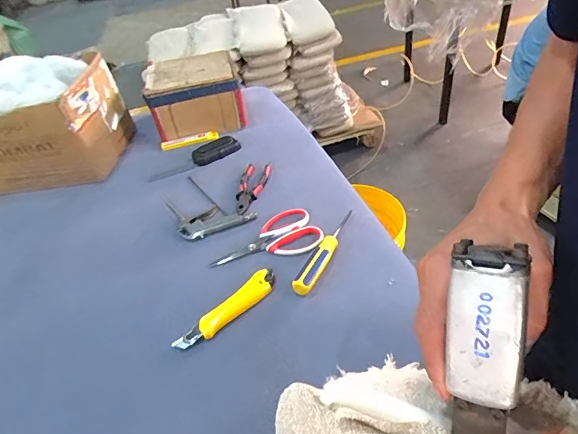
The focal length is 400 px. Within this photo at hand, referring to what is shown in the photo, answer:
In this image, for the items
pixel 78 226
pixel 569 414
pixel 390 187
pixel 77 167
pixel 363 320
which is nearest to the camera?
pixel 569 414

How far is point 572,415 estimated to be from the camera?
0.283 metres

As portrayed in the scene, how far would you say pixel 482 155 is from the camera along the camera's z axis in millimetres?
2053

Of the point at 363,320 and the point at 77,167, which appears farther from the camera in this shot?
the point at 77,167

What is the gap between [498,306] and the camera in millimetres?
227

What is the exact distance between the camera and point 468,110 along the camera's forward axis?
2.289 metres

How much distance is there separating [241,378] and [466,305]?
1.161 feet

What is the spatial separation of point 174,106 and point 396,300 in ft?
2.152

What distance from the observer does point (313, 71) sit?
6.310 ft

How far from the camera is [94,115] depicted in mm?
827

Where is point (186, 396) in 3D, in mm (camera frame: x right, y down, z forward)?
(-127, 222, 499)

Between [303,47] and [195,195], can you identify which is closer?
[195,195]

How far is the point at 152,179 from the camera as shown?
0.874 meters

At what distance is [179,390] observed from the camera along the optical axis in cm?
50.2

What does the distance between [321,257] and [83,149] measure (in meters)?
0.604

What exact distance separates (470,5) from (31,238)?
6.318ft

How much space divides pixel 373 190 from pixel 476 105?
1.359 metres

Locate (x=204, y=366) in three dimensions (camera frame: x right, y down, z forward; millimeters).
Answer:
(-108, 192, 519)

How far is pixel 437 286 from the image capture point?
27.2 cm

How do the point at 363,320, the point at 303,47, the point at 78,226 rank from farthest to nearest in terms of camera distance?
the point at 303,47, the point at 78,226, the point at 363,320

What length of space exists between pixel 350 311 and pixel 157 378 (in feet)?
0.894

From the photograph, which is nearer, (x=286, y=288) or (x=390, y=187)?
(x=286, y=288)

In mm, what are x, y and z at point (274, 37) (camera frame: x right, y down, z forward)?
(-63, -771, 1735)
